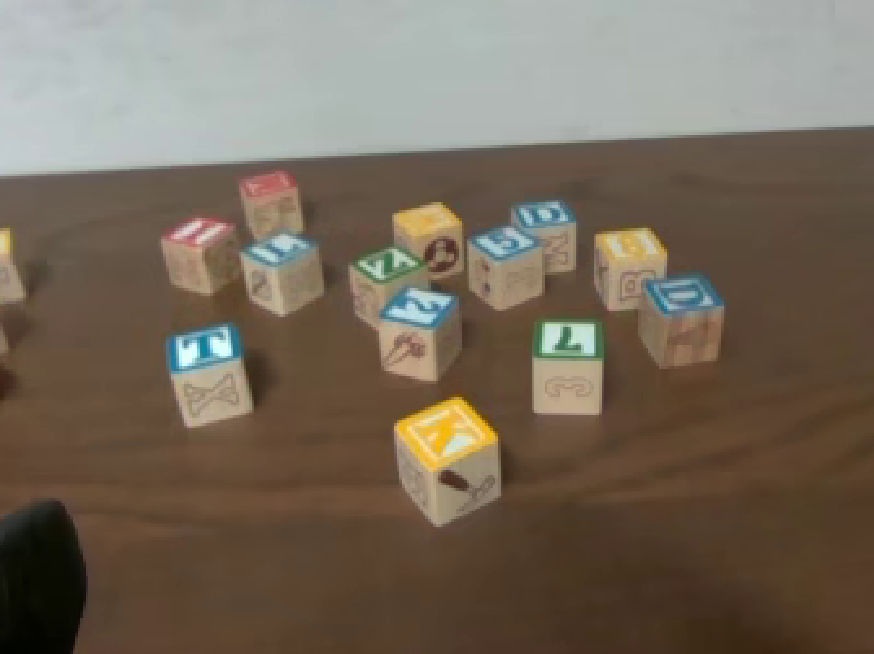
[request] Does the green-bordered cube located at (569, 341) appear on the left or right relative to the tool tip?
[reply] Confirmed: right.
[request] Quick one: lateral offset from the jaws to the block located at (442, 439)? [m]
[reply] 0.02 m left or so.
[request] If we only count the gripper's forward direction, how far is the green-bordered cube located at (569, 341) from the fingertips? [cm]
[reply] About 24 cm, forward only.
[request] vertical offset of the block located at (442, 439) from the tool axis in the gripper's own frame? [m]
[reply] In the gripper's frame, the vertical correction needed to align with the block located at (442, 439) is 0.11 m down.
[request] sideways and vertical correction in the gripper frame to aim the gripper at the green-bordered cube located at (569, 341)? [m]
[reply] Move the gripper 0.03 m right and 0.10 m down.
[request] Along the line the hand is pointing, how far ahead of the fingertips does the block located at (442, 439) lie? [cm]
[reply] That'd be 19 cm.
